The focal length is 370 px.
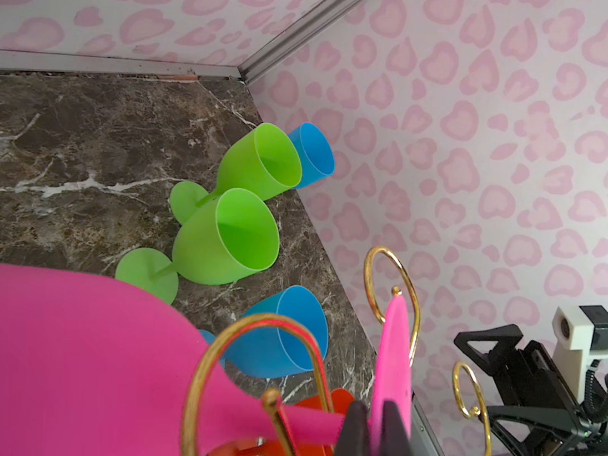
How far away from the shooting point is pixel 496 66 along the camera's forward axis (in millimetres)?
618

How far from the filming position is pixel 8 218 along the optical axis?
400 millimetres

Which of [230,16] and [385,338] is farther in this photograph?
[230,16]

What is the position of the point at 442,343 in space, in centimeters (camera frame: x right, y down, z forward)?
(32.6, 25.2, 84.0)

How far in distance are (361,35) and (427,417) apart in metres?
0.85

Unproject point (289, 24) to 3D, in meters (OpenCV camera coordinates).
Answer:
(-0.023, -0.371, 0.722)

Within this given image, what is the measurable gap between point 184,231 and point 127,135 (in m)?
0.20

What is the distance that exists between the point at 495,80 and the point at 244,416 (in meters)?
0.70

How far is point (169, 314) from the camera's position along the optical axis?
0.491 feet

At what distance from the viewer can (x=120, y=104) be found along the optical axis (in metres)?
0.53

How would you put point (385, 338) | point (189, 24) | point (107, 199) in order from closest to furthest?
point (385, 338) < point (107, 199) < point (189, 24)

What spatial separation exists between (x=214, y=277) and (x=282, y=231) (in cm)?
32.4

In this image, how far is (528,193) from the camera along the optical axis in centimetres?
66.1

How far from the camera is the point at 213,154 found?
2.085 ft

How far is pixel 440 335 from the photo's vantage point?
83.7 centimetres

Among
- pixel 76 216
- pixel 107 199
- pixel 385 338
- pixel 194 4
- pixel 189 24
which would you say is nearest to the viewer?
pixel 385 338

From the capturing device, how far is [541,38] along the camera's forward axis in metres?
0.57

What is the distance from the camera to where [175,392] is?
131 mm

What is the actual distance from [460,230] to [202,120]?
531mm

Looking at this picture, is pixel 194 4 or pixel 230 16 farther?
pixel 230 16

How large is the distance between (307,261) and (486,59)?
49.0 centimetres

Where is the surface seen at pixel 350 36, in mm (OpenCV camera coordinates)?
(95, -356, 718)
